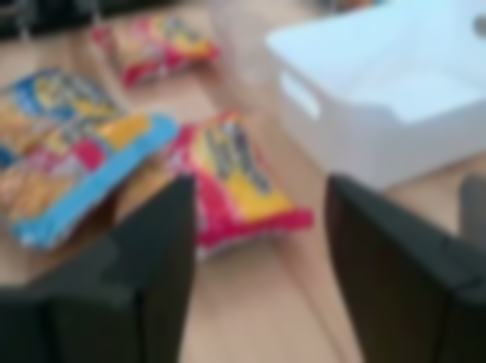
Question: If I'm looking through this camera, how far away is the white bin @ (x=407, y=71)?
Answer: 0.460 m

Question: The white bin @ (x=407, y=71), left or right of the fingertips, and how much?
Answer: 0.177 m to the right

